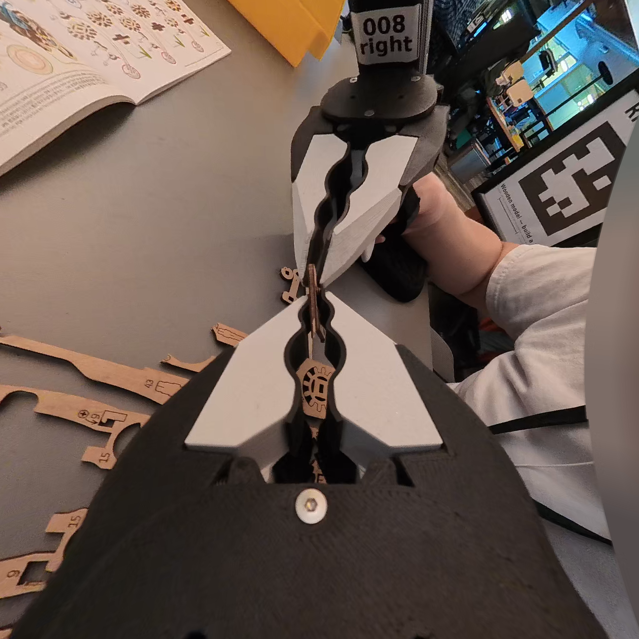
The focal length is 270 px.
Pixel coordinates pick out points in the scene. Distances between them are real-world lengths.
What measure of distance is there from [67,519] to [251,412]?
87 millimetres

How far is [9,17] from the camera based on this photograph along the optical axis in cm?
13.0

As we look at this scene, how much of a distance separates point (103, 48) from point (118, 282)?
0.534 ft

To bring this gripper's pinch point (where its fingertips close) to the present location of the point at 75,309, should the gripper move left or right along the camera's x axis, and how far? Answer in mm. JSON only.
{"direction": "left", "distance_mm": 108}

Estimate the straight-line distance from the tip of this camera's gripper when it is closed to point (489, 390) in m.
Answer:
0.24

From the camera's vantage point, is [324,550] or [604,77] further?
[604,77]

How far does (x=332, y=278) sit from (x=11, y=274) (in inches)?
5.35

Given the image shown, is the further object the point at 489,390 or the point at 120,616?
the point at 489,390

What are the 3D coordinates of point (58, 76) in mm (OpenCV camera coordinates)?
(-130, -121, 133)

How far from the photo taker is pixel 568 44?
4237 mm

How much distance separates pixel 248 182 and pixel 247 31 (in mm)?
223

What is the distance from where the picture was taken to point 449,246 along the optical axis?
1.049ft

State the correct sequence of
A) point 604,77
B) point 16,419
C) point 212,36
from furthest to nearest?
point 604,77 → point 212,36 → point 16,419

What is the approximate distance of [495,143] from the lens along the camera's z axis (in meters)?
4.08

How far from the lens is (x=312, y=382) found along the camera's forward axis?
18.1 cm

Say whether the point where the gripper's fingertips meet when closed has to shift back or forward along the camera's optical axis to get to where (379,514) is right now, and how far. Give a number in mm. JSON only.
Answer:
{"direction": "back", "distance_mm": 104}

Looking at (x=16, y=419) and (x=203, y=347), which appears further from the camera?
(x=203, y=347)

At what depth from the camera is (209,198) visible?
186 millimetres

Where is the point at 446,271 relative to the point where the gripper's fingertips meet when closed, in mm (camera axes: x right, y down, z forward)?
(166, -49, 196)

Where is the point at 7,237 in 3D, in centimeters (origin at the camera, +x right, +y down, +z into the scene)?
(-13.2, -3.5, 11.3)

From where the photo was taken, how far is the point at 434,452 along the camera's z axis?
2.49 inches

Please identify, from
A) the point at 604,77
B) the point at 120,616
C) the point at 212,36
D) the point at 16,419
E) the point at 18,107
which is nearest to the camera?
the point at 120,616

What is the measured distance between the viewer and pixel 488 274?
0.36m

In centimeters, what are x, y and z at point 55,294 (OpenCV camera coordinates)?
(-11.5, -1.1, 11.7)

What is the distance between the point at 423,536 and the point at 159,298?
14.9 cm

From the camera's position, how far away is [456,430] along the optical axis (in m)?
0.07

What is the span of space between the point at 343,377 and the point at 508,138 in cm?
504.9
